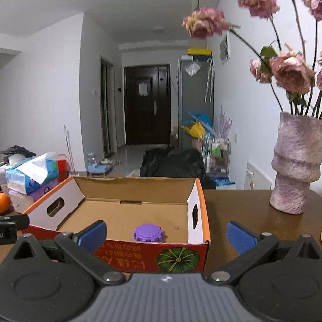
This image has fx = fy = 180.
Prompt: How far off is the surface at (102, 280) from the surface at (112, 167)?
Response: 10.2 ft.

Prompt: which is deeper the surface at (215, 95) or the surface at (306, 156)
Response: The surface at (215, 95).

Prompt: If I'm looking through this camera, how far away is the surface at (286, 219)?
Response: 1.1 ft.

Prompt: What is the direct line distance between the surface at (140, 76) and the surface at (215, 95)?
Response: 8.1 ft.

Prompt: The surface at (286, 219) to the surface at (306, 156), how far?
Response: 0.5 ft.

Prompt: How far off is the surface at (112, 167) from whoever took this picture?
Response: 10.0 ft.

Prompt: Is the surface at (144, 24) more in the foreground than the surface at (140, 76)? Answer yes or no.
Response: Yes.

